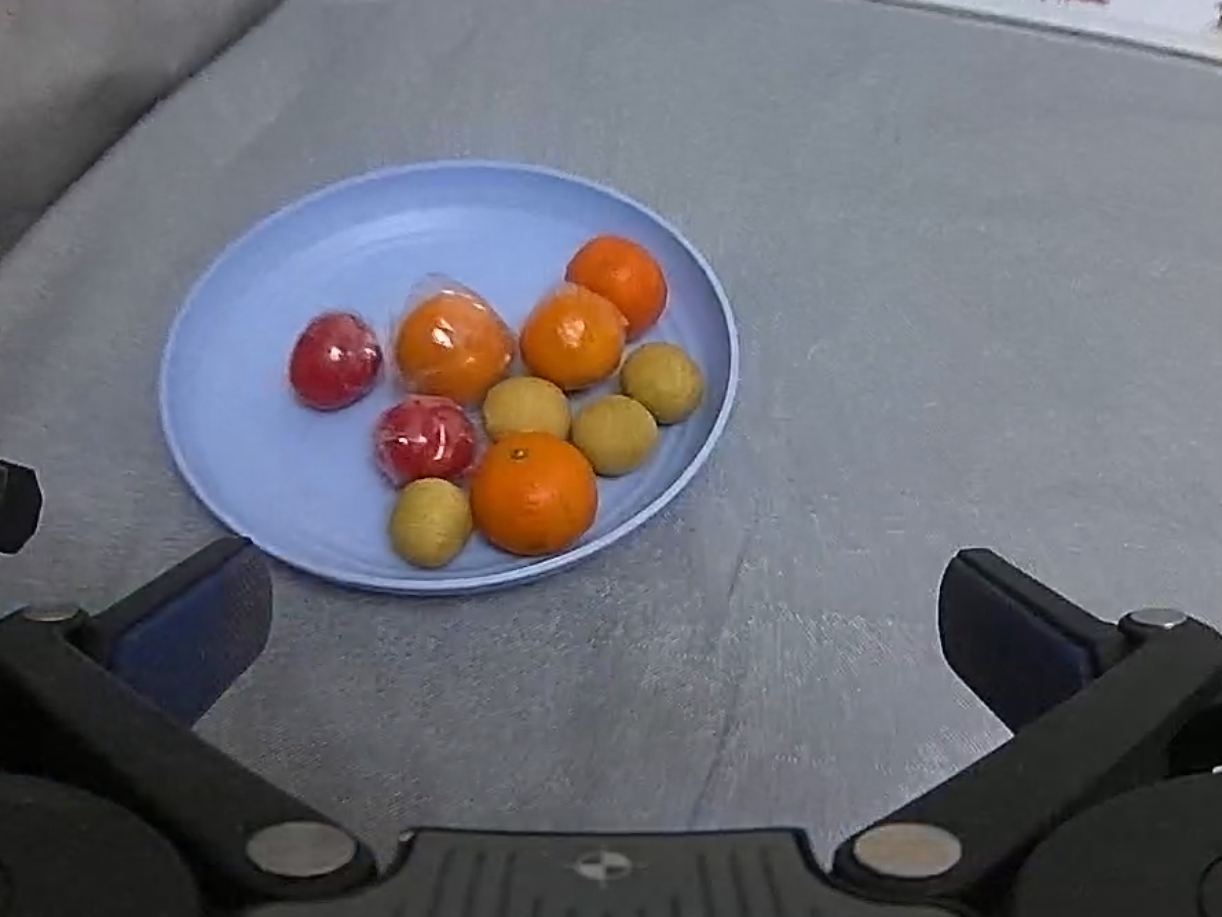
> Pushing it toward the image centre, which direction does the blue plate at pixel (292,478) go: right or left?
[A] right
[B] left
[A]
> To bring the red fruit at pixel (339,353) toward the orange fruit at pixel (530,483), should the gripper drag it leftward in the image?
[A] yes
[B] no
[B]
> If the red fruit at pixel (339,353) and the orange fruit at pixel (530,483) swapped places, would the red fruit at pixel (339,353) end up farther left in the picture?
[A] yes
[B] no
[B]
> From the point of view of a person staring straight into this camera, is the blue plate at pixel (292,478) toward their left or right?
[A] right
[B] left
[A]
